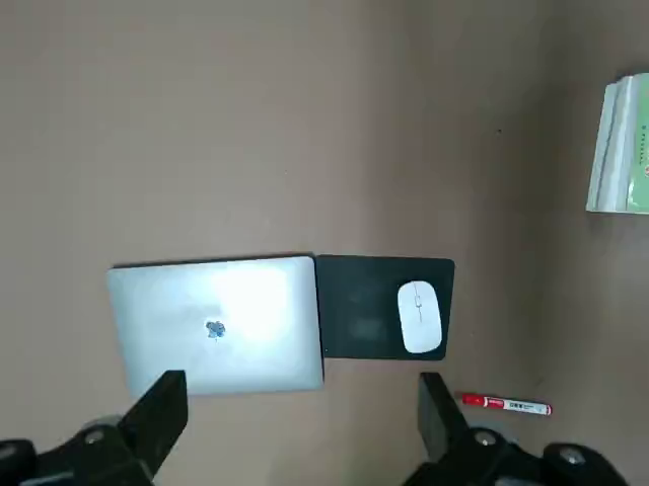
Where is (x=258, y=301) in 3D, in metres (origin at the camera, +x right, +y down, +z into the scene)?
(-0.100, 0.078, 0.580)

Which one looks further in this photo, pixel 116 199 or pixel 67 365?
pixel 67 365

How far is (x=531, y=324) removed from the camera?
602 millimetres

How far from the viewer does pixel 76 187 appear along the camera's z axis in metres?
0.56

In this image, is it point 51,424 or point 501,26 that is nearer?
point 501,26

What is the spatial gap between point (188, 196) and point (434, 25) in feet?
1.34

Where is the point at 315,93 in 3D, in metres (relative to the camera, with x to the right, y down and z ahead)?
(-0.014, -0.212, 0.535)

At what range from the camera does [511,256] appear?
58.1cm

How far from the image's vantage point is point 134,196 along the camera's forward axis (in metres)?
0.56

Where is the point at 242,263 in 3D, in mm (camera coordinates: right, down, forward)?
(-121, 22, 571)

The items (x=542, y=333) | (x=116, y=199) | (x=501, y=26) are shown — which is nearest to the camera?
(x=501, y=26)

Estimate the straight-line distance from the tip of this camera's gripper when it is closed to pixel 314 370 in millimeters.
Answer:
468

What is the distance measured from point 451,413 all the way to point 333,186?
47.1 centimetres

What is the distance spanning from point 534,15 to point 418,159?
238 mm

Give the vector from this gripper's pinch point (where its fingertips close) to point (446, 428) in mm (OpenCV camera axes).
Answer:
(41, -2, -51)

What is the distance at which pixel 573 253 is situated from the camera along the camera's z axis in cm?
58.0

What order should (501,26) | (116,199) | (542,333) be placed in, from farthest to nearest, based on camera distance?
(542,333), (116,199), (501,26)

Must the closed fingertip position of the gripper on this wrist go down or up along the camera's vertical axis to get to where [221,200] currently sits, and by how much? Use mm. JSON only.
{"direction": "up", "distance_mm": 119}

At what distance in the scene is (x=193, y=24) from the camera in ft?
1.70

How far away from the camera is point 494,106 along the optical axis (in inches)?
21.21

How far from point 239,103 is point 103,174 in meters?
0.22

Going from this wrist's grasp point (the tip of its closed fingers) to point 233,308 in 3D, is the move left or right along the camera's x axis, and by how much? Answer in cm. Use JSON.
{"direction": "left", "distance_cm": 12.9}

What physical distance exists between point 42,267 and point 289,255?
0.37 metres

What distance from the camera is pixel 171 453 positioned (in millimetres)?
646

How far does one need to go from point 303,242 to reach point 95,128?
330mm

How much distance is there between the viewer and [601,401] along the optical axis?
2.062 ft

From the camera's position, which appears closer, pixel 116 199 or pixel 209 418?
pixel 116 199
